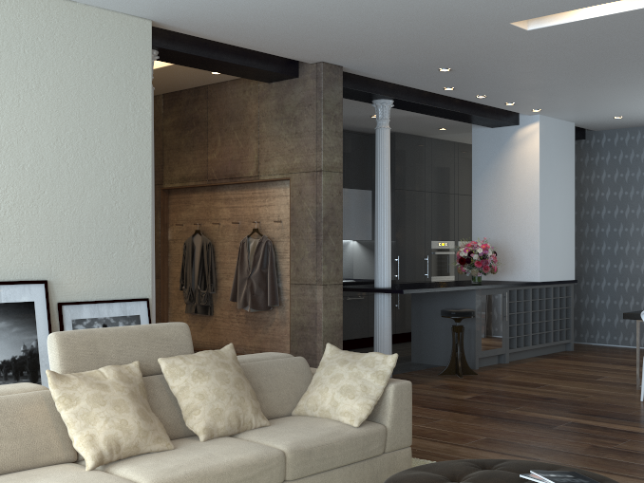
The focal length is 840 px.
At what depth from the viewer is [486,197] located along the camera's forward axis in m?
10.8

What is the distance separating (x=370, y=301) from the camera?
449 inches

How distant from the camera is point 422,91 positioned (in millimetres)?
8990

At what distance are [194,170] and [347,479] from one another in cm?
496

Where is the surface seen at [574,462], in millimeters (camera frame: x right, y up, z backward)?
(1578, -1385, -5197)

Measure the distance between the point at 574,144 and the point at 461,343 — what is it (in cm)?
361

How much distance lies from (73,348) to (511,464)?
211cm

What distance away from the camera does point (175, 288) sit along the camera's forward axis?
908 cm

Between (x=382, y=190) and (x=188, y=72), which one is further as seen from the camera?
(x=382, y=190)

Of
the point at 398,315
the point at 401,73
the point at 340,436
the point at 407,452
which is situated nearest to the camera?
the point at 340,436

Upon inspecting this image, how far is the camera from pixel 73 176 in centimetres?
571

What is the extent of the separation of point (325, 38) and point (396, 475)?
4014mm

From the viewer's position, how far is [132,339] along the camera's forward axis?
4.29 meters

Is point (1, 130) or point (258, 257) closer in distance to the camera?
point (1, 130)

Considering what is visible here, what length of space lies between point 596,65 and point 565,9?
74.0 inches

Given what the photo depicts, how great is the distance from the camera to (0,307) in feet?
17.4

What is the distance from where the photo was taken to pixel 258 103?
8.02 meters

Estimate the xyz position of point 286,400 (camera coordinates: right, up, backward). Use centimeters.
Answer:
(-20, -91, -479)

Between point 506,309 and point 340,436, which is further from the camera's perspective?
point 506,309

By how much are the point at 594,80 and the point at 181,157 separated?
4.23 meters

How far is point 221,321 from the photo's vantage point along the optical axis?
854cm

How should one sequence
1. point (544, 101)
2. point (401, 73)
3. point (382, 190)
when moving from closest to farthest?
point (401, 73) < point (382, 190) < point (544, 101)

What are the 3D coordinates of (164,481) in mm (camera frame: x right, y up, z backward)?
(-658, -1007, -3552)
